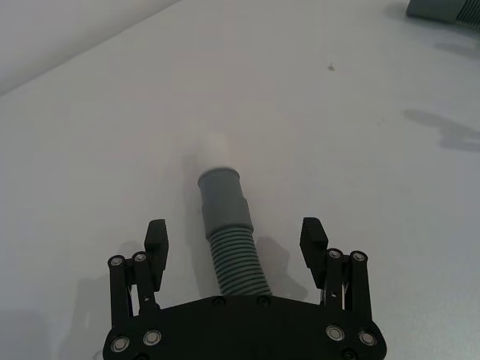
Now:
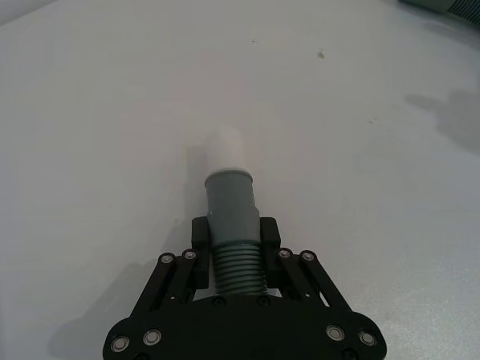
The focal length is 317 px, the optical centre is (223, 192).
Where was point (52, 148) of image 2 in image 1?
[98, 157]
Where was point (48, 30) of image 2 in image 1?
[98, 64]
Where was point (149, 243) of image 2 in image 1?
[175, 231]
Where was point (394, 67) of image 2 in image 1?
[402, 74]
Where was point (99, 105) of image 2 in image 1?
[136, 121]
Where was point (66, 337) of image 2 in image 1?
[105, 307]
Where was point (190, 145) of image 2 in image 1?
[212, 150]
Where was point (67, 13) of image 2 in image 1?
[112, 50]
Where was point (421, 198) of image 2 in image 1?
[429, 190]
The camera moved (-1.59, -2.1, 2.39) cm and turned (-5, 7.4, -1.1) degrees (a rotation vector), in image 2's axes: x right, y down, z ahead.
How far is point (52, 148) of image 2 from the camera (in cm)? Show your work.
In image 1: (98, 157)
Lens distortion: small
Corrected for the turn = (98, 157) rotated by (5, -7.4, 1.1) degrees = (47, 122)
Shift in y = 122 - 148 = -26 px
Pixels from centre = 122 - 192 = -70 px
Depth = (focal length * move down - pixels from centre * move ahead) / shift = (317 * (-2.1) - (-70) * 2.39) / (-26) = (-665.7 - (-167.3)) / (-26) = -498.4 / (-26) = 19.2 cm
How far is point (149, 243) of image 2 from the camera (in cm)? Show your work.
In image 1: (175, 231)
Lens distortion: small
Corrected for the turn = (175, 231) rotated by (5, -7.4, 1.1) degrees = (132, 202)
Shift in y = 202 - 243 = -41 px
Pixels from centre = 202 - 192 = 10 px
Depth = (focal length * move down - pixels from centre * move ahead) / shift = (317 * (-2.1) - 10 * 2.39) / (-41) = (-665.7 - 23.9) / (-41) = -689.6 / (-41) = 16.8 cm
